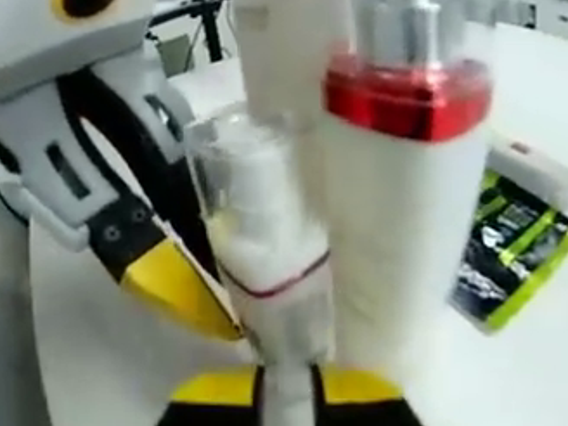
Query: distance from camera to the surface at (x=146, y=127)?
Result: It's roughly 13.9 cm from the lens.
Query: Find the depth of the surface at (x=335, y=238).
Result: It's about 10.2 cm away.
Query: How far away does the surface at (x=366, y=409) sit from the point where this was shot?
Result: 8.5 cm or so.
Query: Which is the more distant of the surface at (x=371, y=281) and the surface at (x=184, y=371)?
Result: That's the surface at (x=184, y=371).
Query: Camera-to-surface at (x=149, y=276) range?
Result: Its depth is about 11.6 cm.
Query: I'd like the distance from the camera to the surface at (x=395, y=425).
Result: I'd say 7.6 cm.
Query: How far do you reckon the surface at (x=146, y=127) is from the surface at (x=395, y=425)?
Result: Roughly 13.6 cm.
